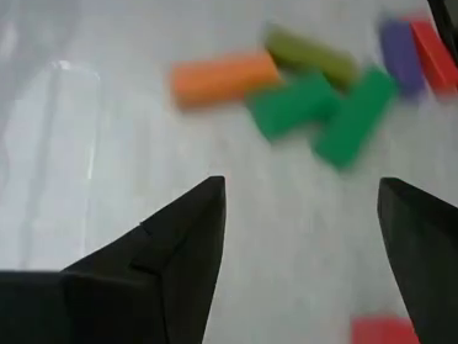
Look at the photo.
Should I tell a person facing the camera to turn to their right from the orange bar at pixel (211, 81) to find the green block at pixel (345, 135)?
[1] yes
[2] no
2
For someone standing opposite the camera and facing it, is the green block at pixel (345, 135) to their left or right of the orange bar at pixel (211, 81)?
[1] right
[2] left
2
